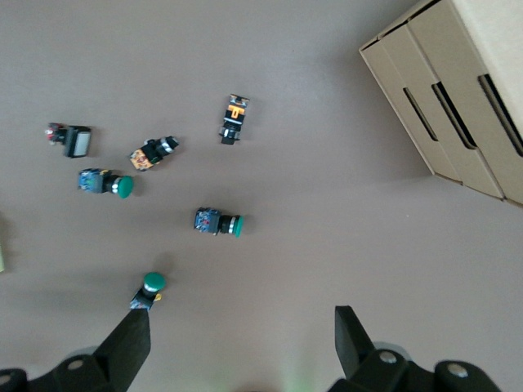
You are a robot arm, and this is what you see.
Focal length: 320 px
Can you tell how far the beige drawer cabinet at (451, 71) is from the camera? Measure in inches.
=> 11.9
